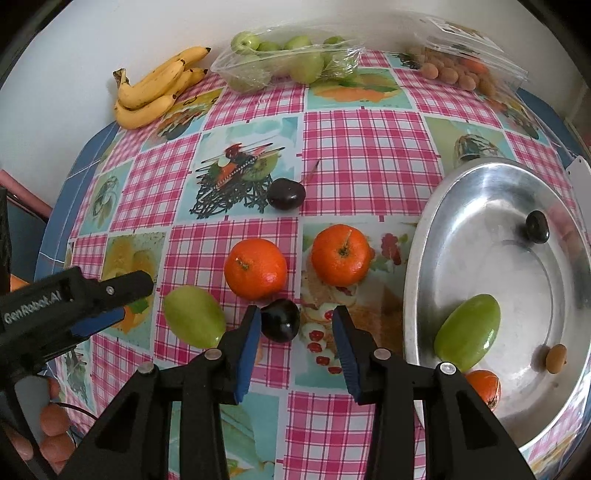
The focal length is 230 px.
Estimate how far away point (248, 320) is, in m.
0.104
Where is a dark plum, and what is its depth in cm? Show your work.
Position in the image: (280, 319)
Opposite edges: (280, 298), (281, 343)
Apparent span = √((281 − 280)² + (343 − 298)²) = 45 px
Real span ≈ 2.8 cm
Depth = focal length × real span / apparent span = 230 × 2.8 / 45 = 14.3 cm
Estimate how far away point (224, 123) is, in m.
0.229
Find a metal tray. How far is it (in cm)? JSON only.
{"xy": [424, 236], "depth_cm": 11.6}
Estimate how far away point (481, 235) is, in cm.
13.5
